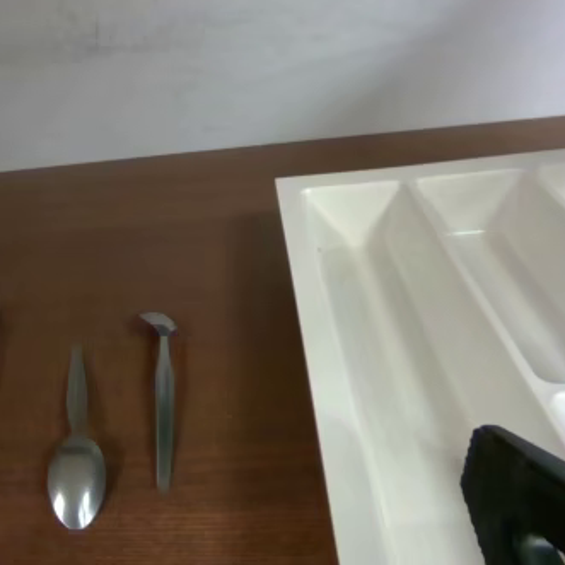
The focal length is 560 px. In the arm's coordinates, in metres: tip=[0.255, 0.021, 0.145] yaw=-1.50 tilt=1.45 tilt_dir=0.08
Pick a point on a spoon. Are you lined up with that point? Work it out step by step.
Spoon: at (74, 480)
Going straight down, the gripper lands: below the image
Offset right in the image ≈ -0.079 m
Offset up in the image ≈ 0.100 m
Image right, in the arm's axes = (cos(yaw), sin(yaw)) = (cos(-1.50), sin(-1.50)) = (0.071, -0.997)
Image up, in the arm's axes = (-sin(yaw), cos(yaw)) = (0.997, 0.071)
Move = offset right × image right + offset up × image up = -0.079 × (0.071, -0.997) + 0.100 × (0.997, 0.071) = (0.094, 0.086) m
New position = tip + move = (0.255, 0.021) + (0.094, 0.086) = (0.349, 0.107) m
Length of the move = √(0.094² + 0.086²) = 0.127 m
Lined up (within 0.02 m)? 0.127 ≥ 0.02, so no
